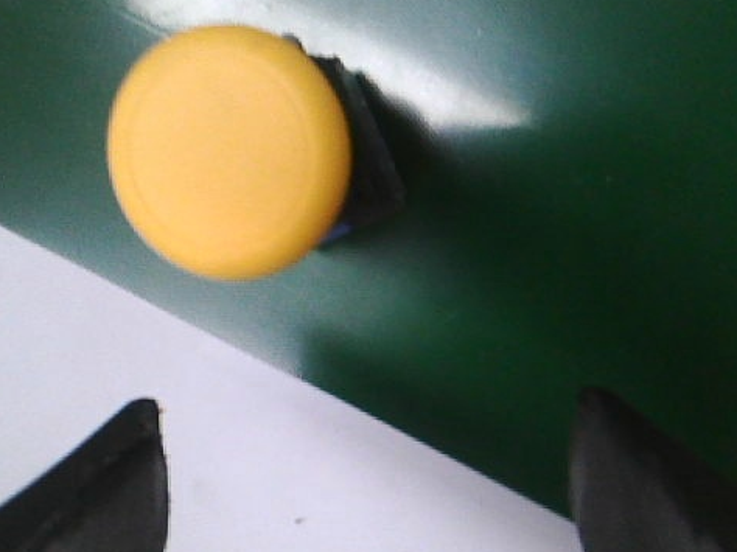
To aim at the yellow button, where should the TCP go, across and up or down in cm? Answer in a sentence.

The move is 2.4 cm to the left and 4.1 cm up.

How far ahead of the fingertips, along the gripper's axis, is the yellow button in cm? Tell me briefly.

Around 1.7 cm forward.

